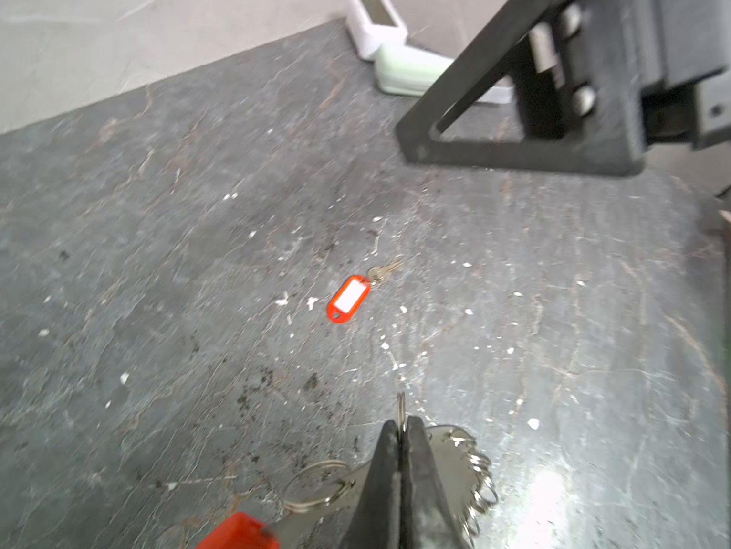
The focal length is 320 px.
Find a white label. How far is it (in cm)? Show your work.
Pixel: (348, 299)
Endpoints: (339, 310), (360, 282)
Apparent span = √((360 - 339)² + (310 - 282)²) = 35 px
Physical span ≈ 3.0 cm
Depth = focal length × physical span / apparent span = 320 × 3.0 / 35 = 27.4 cm
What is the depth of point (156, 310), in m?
0.250
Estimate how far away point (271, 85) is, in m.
0.443
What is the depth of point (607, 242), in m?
0.387
